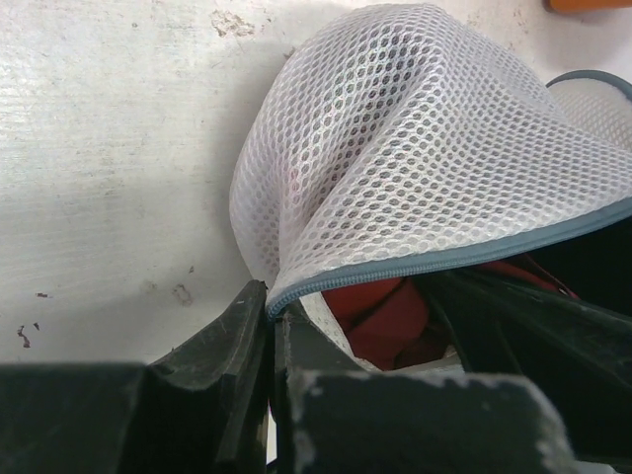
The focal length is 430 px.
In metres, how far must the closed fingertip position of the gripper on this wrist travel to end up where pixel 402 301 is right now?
0.057

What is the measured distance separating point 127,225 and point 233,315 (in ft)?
0.286

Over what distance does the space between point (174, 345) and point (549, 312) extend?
0.486ft

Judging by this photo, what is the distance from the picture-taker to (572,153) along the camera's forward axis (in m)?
0.131

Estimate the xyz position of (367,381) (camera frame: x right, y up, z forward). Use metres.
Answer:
(0.004, -0.011, 0.033)

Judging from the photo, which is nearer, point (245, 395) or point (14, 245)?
point (245, 395)

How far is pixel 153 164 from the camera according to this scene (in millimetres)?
172

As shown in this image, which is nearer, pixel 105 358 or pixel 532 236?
pixel 532 236

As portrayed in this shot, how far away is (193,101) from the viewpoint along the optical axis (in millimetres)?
181

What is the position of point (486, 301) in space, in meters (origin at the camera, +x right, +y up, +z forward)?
(0.060, -0.023, 0.156)

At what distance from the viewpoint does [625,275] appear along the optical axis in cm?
17.5

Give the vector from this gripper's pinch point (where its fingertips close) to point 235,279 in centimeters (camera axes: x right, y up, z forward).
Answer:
(-2.4, -0.2, 5.7)

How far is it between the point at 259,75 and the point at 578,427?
0.187 meters

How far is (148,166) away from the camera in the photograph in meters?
0.171

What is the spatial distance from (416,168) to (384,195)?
12 mm

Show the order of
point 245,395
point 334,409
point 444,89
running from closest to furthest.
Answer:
point 334,409 < point 245,395 < point 444,89

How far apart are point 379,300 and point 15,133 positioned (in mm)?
146

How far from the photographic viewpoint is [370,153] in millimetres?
129

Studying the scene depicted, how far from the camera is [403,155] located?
0.412 ft

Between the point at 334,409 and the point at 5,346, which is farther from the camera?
the point at 5,346

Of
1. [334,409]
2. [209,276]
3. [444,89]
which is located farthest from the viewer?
[209,276]

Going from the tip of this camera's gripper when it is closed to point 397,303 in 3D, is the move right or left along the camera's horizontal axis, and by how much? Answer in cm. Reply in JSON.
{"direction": "right", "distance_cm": 4.8}

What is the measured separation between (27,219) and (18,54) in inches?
2.20

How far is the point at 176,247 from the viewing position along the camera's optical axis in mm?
183

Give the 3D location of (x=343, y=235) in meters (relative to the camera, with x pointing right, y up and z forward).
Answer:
(0.007, 0.000, 0.121)

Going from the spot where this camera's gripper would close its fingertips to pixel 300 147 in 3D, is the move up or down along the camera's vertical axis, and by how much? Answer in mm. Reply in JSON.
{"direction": "up", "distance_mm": 47}

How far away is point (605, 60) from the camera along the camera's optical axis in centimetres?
50.4
